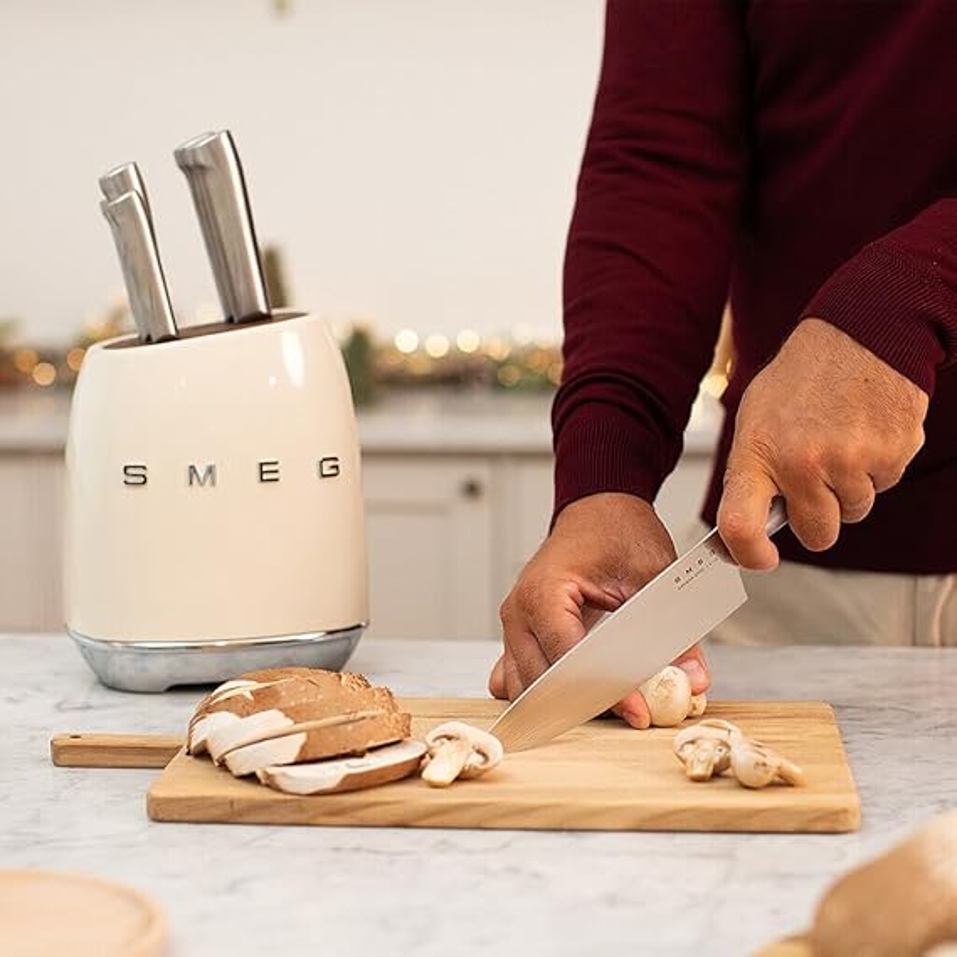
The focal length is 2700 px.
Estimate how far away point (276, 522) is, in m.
1.837
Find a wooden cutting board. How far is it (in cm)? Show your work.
Pixel: (560, 784)
Edge pixels: (147, 799), (848, 774)
Size in the image = sqrt((848 - 147)**2 + (799 - 774)**2) = 701 px
Actual size ~ 39.7 cm
Distance from the camera = focal length * actual size / size in the image = 2700 * 39.7 / 701 = 152.9 cm
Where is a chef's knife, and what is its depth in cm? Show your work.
Pixel: (633, 641)
Edge pixels: (505, 745), (784, 520)
Size in the image = sqrt((784 - 505)**2 + (745 - 520)**2) = 358 px
Actual size ~ 22.4 cm
Distance from the camera = focal length * actual size / size in the image = 2700 * 22.4 / 358 = 168.9 cm
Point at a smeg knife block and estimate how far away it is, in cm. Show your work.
Pixel: (212, 505)
Edge pixels: (189, 683), (239, 323)
Size in the image = sqrt((239 - 189)**2 + (683 - 323)**2) = 363 px
Actual size ~ 24.6 cm
Distance from the camera = focal length * actual size / size in the image = 2700 * 24.6 / 363 = 183.0 cm
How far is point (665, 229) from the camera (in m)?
2.115
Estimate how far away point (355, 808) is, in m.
1.516
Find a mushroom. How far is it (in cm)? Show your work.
Pixel: (288, 710)
Edge pixels: (190, 722), (394, 702)
Size in the image = sqrt((394 - 190)**2 + (722 - 702)**2) = 205 px
Actual size ~ 11.8 cm
Distance from the camera = focal length * actual size / size in the image = 2700 * 11.8 / 205 = 155.4 cm
